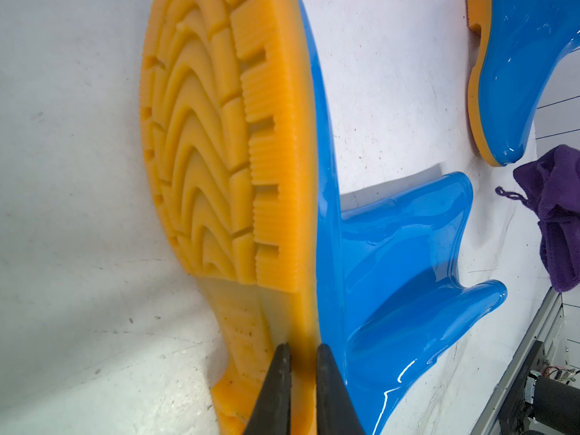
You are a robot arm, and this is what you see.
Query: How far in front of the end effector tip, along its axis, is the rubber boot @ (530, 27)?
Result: 10.6 in
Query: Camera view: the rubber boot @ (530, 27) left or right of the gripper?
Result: right
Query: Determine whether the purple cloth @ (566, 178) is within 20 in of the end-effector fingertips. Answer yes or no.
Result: yes
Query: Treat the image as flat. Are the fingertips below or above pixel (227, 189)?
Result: below
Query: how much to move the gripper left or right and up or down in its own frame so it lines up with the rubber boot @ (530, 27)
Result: right 10.3 in, up 5.4 in
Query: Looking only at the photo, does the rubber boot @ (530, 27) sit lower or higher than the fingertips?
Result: higher
